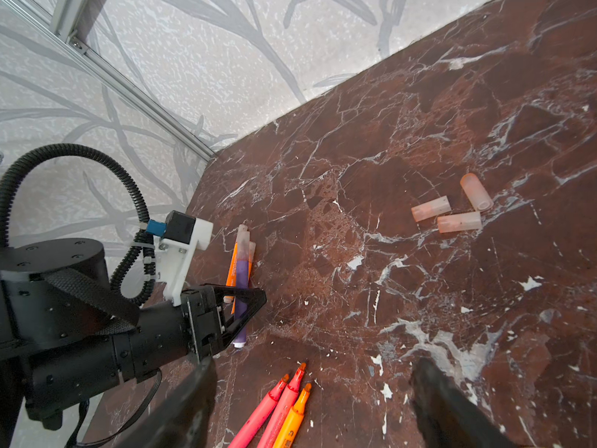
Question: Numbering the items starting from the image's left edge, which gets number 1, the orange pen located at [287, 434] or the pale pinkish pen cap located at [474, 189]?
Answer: the orange pen

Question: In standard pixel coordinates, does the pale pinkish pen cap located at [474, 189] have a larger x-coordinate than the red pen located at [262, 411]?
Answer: yes

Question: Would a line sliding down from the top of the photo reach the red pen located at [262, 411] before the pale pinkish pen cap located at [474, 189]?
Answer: no

